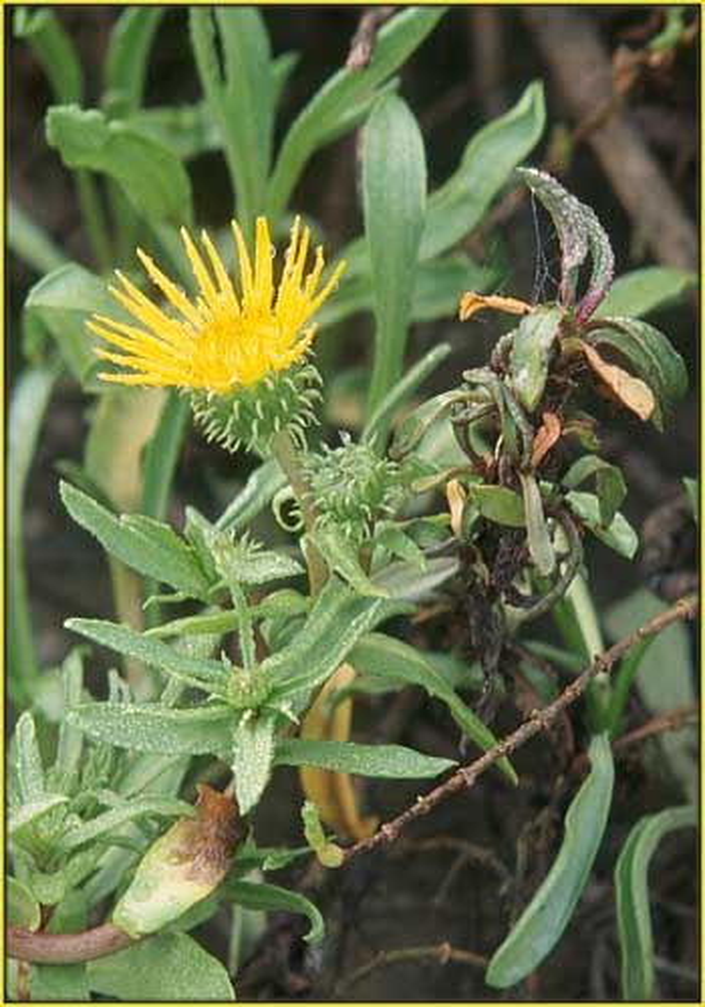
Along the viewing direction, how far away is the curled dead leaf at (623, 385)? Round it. 30 cm
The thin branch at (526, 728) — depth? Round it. 33 cm
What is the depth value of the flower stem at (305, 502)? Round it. 33 cm
